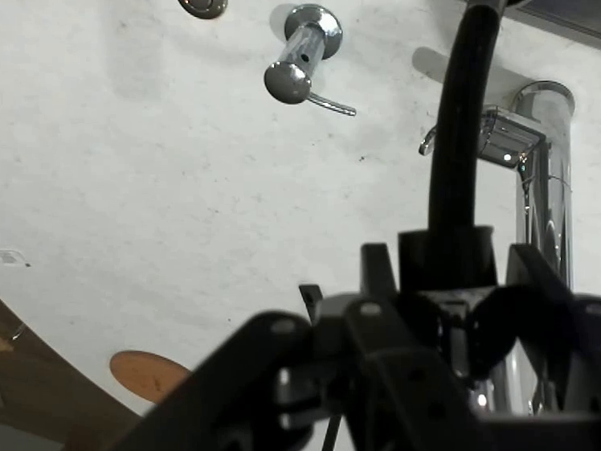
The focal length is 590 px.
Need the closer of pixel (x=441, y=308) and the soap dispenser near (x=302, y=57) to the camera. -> pixel (x=441, y=308)
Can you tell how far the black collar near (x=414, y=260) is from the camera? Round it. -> 16 centimetres
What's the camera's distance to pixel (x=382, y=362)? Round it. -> 10 centimetres
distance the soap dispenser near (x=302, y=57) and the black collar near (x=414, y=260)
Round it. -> 33 centimetres
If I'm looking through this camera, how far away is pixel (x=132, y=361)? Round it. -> 108 centimetres
